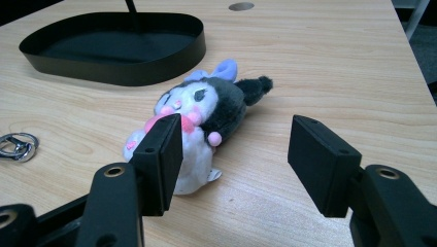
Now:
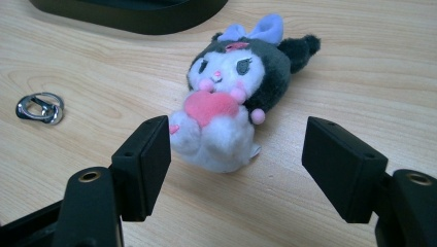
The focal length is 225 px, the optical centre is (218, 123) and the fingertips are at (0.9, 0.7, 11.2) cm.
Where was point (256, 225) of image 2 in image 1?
out of view
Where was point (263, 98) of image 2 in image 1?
[217, 121]
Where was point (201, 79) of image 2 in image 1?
[163, 107]
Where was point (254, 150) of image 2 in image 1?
[213, 174]
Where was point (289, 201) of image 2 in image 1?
[248, 223]
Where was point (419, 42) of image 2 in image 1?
[359, 84]
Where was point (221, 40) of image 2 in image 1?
[185, 80]
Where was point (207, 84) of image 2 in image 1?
[167, 110]
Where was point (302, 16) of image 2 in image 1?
[262, 69]
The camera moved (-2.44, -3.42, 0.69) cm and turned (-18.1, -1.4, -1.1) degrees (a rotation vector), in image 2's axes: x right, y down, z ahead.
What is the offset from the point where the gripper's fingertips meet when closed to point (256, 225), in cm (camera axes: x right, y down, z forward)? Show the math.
Same point in image 1: out of view, so can't triangulate
Depth: about 14.2 cm
Right of the camera = (x - centre x) * depth / focal length = (256 - 218) * 14.2 / 225 = 2.4 cm
Down from the camera = (y - centre y) * depth / focal length = (225 - 123) * 14.2 / 225 = 6.4 cm
From the fingertips = (right, down, depth) - fingertips = (2.4, 6.4, 14.2) - (0.9, 0.7, 11.2) = (1.5, 5.7, 3.0) cm
Between the fingers? no
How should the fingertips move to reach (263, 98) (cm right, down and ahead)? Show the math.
Same point in image 1: (217, 121)
Lens distortion: small
With the camera's turn undone = (217, 121) rotated by (18.1, 1.4, 1.1) degrees = (223, 47)
Shift in y = 47 - 98 = -51 px
Pixels from centre = 47 - 123 = -76 px
Depth = (focal length * move down - pixels from centre * move ahead) / shift = (225 * (-3.42) - (-76) * 0.69) / (-51) = (-769.5 - (-52.44)) / (-51) = -717.06 / (-51) = 14.1 cm
Right of the camera = (x - centre x) * depth / focal length = (263 - 218) * 14.1 / 225 = 2.8 cm
Down from the camera = (y - centre y) * depth / focal length = (98 - 123) * 14.1 / 225 = -1.6 cm
From the fingertips = (right, down, depth) - fingertips = (2.8, -1.6, 14.1) - (0.9, 0.7, 11.2) = (1.9, -2.3, 2.9) cm
Between the fingers? no
